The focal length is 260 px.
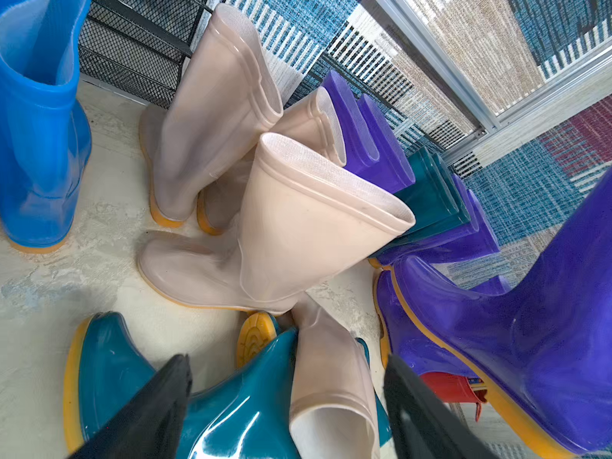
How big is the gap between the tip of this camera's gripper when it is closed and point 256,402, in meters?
0.241

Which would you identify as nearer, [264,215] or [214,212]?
[264,215]

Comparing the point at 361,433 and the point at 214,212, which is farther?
the point at 214,212

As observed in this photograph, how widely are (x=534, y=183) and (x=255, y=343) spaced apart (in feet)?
2.638

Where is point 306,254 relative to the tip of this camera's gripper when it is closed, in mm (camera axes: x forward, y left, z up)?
(171, -6, 25)

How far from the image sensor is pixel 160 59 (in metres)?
0.436

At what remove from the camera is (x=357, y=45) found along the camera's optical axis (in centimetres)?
52.1

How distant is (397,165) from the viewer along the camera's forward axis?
1.390 feet

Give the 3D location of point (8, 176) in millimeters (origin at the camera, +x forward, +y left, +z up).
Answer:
(204, 260, 43)

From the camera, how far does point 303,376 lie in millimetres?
304

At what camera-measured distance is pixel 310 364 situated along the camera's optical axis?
31.6 centimetres

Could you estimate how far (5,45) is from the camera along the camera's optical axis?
126 mm

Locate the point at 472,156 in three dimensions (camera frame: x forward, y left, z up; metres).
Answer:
(0.840, -0.520, 0.217)

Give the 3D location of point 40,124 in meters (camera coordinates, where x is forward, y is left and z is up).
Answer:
(0.133, 0.150, 0.056)

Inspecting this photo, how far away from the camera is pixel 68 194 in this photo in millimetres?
230

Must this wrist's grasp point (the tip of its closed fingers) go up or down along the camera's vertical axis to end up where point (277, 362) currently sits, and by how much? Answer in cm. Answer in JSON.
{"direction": "down", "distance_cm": 10.7}

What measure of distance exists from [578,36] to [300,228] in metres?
0.804

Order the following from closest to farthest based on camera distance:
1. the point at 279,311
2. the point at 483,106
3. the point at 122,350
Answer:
the point at 122,350, the point at 279,311, the point at 483,106

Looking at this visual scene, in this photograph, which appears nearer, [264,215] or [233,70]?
[264,215]

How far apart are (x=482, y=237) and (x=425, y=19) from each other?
46.4 centimetres

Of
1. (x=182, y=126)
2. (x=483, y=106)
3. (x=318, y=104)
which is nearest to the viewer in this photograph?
(x=182, y=126)

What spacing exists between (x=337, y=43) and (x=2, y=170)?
0.538 m

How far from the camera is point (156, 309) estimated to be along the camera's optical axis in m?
0.346

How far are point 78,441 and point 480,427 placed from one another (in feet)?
2.932

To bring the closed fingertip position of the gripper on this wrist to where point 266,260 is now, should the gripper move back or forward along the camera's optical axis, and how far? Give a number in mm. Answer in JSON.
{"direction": "forward", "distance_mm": 190}

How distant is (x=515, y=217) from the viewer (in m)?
0.738

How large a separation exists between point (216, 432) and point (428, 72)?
743mm
